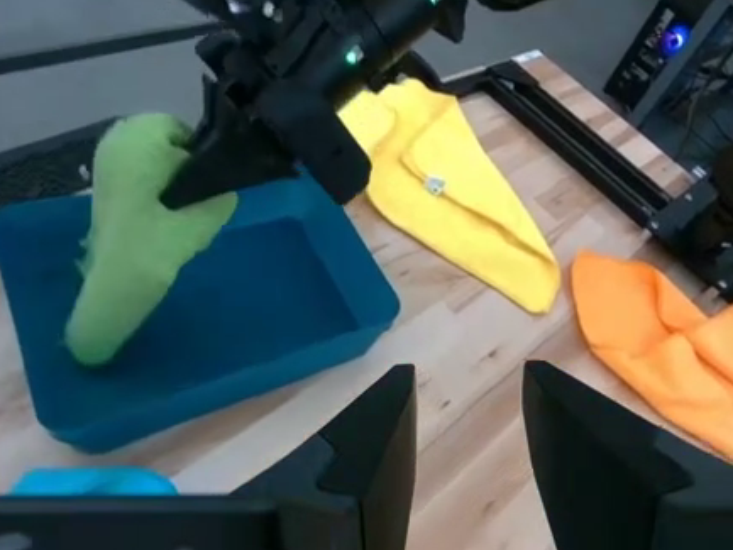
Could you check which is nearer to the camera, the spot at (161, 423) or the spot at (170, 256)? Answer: The spot at (170, 256).
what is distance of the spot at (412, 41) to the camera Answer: 32.0cm.
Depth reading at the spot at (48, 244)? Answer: 43.8cm.
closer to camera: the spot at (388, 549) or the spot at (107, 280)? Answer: The spot at (388, 549).
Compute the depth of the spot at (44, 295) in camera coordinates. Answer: 43.8cm.
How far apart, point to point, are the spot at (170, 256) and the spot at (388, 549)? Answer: 29.3cm.
